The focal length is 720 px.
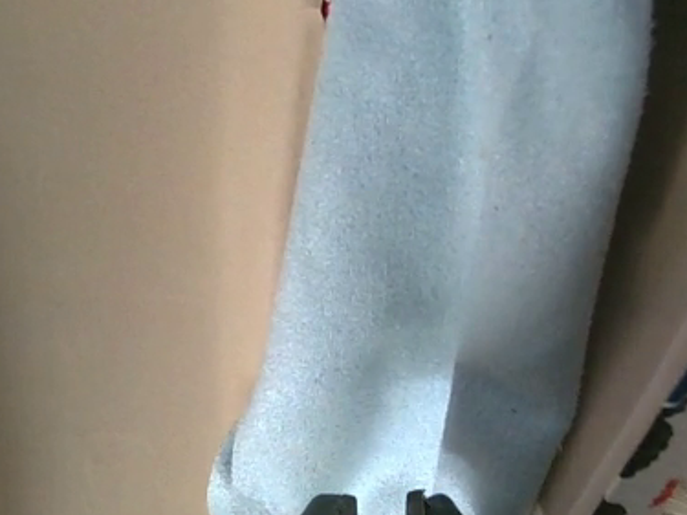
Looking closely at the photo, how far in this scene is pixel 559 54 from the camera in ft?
0.21

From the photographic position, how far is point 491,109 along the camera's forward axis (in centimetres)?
7.1

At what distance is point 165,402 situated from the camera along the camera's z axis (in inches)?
4.55

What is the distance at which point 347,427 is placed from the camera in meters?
0.10

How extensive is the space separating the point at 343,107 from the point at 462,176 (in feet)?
0.05

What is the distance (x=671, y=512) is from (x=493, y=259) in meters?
0.05

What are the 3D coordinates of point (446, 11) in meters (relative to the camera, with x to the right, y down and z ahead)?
(0.010, -0.023, 0.068)

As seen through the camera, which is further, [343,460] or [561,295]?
[343,460]

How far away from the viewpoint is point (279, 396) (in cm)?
10.3

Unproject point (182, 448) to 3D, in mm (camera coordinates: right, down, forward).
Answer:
(-27, 32, 120)

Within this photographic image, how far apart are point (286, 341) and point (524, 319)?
33 mm

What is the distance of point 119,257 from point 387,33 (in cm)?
5.2

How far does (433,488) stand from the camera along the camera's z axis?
99 mm

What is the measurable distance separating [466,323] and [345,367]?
1.9cm

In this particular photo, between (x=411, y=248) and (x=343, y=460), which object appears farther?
(x=343, y=460)

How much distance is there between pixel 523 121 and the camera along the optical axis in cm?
6.9

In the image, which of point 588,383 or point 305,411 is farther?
point 305,411

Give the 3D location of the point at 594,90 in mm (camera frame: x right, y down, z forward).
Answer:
(23, -15, 64)

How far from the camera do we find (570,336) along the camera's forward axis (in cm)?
7.9

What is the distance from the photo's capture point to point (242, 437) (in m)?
0.11

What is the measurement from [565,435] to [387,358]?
0.02 metres
